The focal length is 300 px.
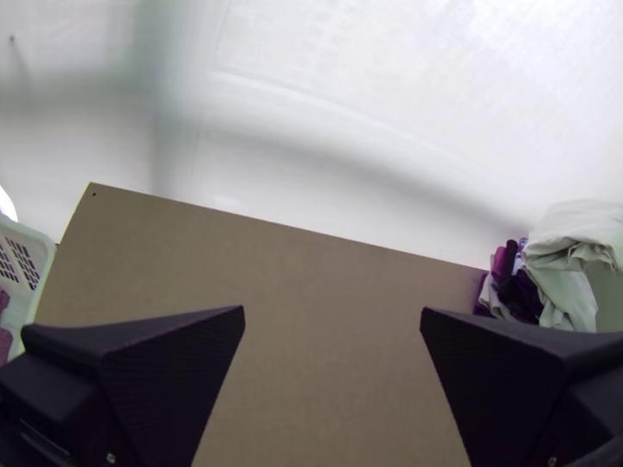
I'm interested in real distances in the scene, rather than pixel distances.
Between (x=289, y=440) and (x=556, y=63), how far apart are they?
2.465 feet

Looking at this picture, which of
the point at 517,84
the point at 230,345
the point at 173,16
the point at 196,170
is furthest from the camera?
the point at 196,170

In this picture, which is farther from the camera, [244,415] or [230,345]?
[244,415]

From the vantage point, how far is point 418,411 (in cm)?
43.0

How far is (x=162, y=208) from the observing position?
477mm

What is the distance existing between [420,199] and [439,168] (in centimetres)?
9.2

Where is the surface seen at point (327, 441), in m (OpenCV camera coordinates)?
(0.018, 0.302, 0.357)

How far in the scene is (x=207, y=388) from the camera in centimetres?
7.6

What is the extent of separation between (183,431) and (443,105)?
52.8 cm

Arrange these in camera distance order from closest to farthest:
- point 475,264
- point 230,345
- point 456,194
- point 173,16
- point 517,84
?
point 230,345
point 173,16
point 517,84
point 456,194
point 475,264

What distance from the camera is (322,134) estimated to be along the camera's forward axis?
486 mm

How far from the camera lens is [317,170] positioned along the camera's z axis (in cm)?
55.1

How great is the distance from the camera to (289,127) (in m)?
0.47

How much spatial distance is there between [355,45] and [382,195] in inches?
12.91

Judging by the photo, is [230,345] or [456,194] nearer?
[230,345]

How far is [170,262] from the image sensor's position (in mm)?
433

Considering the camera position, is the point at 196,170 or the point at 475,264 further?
the point at 475,264

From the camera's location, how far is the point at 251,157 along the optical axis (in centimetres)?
51.8

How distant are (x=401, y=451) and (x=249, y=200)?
55.3 cm

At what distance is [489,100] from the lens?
419mm

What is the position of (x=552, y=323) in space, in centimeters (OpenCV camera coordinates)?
(51.4, 19.4, 46.4)

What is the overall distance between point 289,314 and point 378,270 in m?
0.22

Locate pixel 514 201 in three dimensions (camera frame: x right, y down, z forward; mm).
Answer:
(522, -85, 640)
